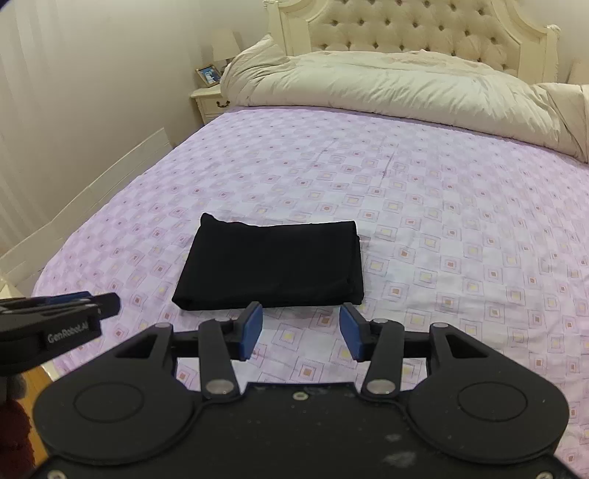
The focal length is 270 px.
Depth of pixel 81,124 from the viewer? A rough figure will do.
102 centimetres
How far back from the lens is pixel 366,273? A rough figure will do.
41 centimetres
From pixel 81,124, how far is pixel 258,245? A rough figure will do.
143 centimetres
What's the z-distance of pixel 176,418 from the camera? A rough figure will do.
4 centimetres
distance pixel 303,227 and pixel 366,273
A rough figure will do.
13 centimetres
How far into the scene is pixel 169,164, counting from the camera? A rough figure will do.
81 centimetres
